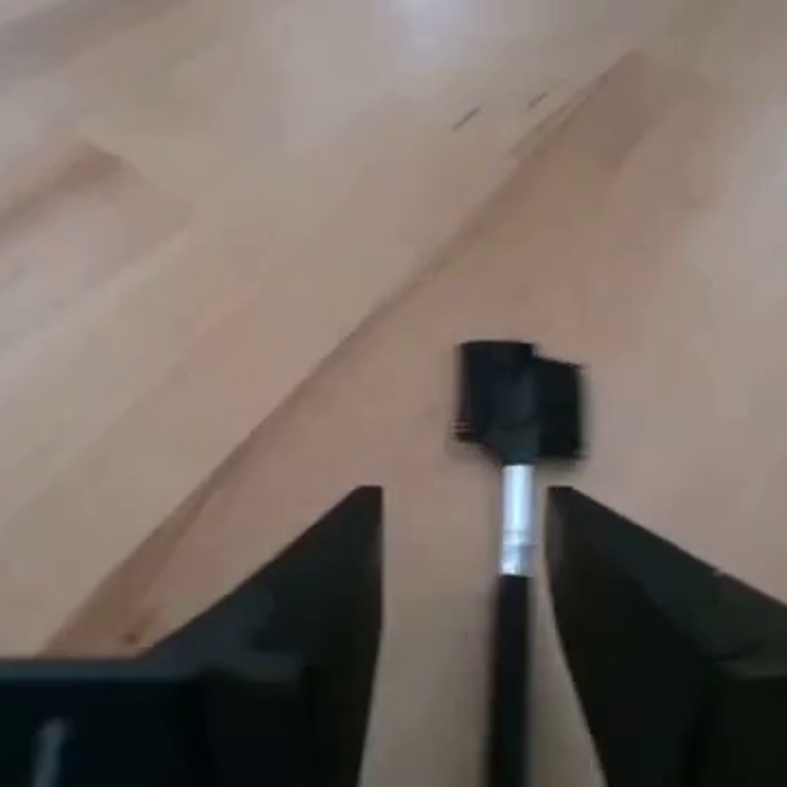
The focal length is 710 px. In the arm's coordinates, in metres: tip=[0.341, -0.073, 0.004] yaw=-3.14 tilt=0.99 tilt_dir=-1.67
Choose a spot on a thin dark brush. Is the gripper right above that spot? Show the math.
Thin dark brush: at (508, 573)
Spot straight below the gripper: (451, 558)
Offset right in the image ~ 0.009 m
Offset up in the image ~ -0.003 m
Image right, in the arm's axes = (cos(yaw), sin(yaw)) = (cos(-3.14), sin(-3.14)) = (-1.000, -0.002)
Image up, in the arm's axes = (-sin(yaw), cos(yaw)) = (0.002, -1.000)
Move = offset right * image right + offset up * image up = 0.009 * (-1.000, -0.002) + (-0.003) * (0.002, -1.000) = (-0.009, 0.003) m
New position = tip + move = (0.341, -0.073) + (-0.009, 0.003) = (0.332, -0.070) m
Length of the move = sqrt((-0.009)**2 + 0.003**2) = 0.009 m
Lined up (within 0.02 m)? 0.009 < 0.02, so yes
